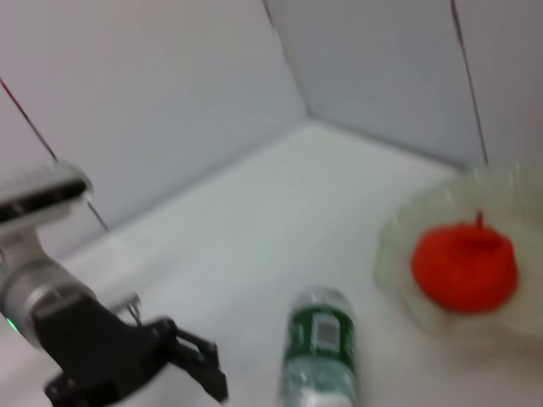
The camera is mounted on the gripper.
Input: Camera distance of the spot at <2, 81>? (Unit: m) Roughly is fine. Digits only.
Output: 0.71
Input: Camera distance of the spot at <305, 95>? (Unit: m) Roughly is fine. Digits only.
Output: 0.89
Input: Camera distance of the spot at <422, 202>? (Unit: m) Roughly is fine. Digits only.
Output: 0.51
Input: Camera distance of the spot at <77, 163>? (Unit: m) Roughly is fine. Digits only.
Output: 0.80
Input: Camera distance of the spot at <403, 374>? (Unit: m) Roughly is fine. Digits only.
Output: 0.42
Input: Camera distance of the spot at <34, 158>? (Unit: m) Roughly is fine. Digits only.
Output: 0.77
